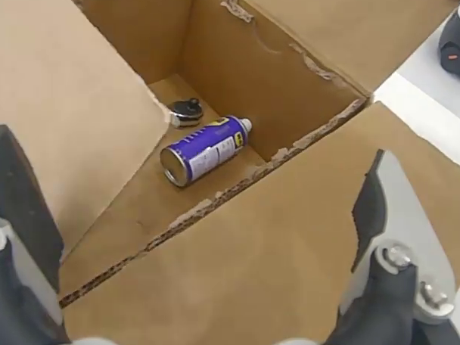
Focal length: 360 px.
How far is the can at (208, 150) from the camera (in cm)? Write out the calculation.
Real size ≈ 4.5 cm
Opposite edges: (196, 130), (219, 166)
Size in the image = √((219 - 196)² + (166 - 130)²) = 43 px
Depth = focal length × real size / size in the image = 360 × 4.5 / 43 = 37.7 cm
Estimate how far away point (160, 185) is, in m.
0.388
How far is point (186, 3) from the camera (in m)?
0.423
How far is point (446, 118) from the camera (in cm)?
59.2
